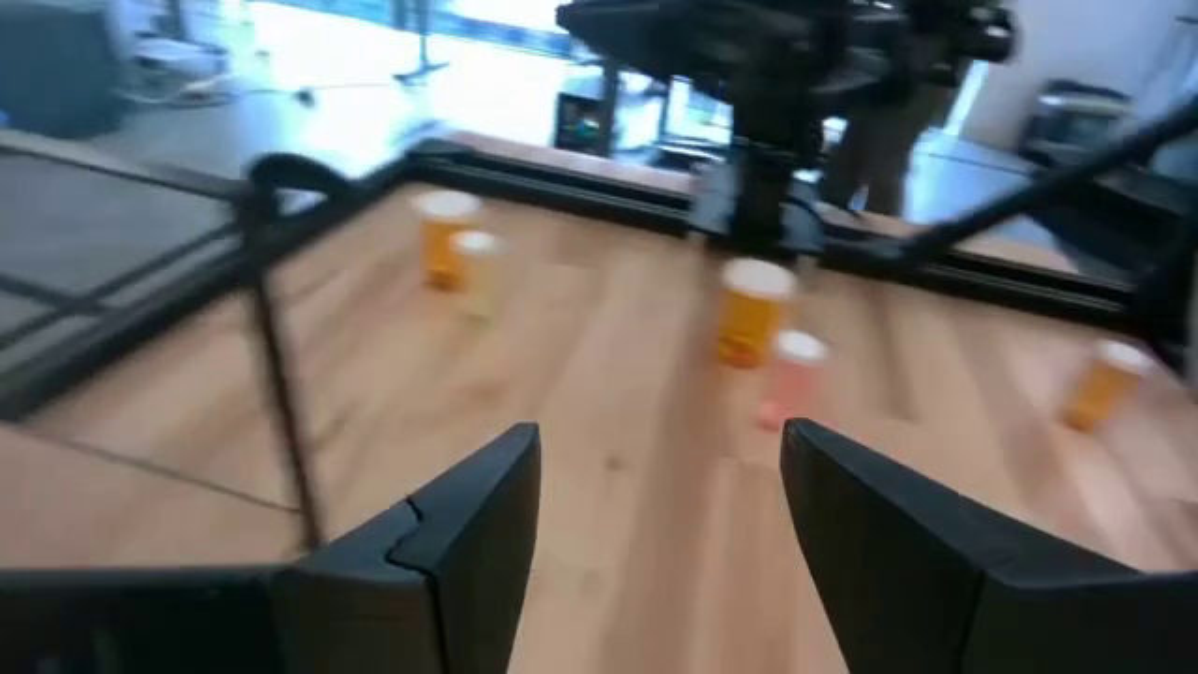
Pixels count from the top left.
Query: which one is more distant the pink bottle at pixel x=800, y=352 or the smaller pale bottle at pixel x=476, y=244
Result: The smaller pale bottle.
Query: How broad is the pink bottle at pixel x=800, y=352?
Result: Approx. 0.029 m.
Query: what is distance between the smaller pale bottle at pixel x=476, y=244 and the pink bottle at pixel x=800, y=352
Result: Approx. 0.222 m.
